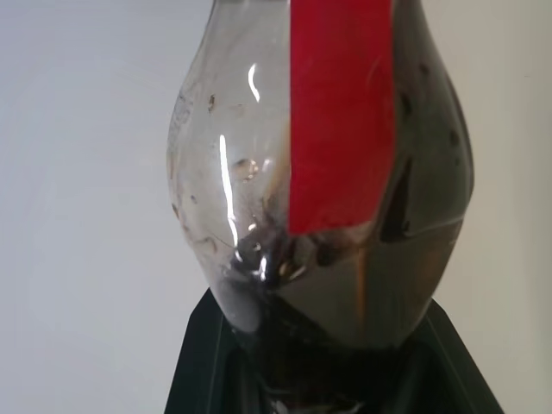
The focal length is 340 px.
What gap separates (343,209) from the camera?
0.235 feet

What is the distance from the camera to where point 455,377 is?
62 mm

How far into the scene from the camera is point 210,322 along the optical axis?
0.218ft

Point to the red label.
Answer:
(341, 113)

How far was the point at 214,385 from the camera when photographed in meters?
0.058

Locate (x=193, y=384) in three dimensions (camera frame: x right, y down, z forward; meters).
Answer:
(-0.015, 0.030, 0.058)

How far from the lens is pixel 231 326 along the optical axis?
0.063 metres

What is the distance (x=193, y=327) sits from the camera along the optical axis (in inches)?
2.67

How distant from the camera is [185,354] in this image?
0.208 ft

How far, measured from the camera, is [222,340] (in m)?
0.064

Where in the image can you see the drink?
(406,216)
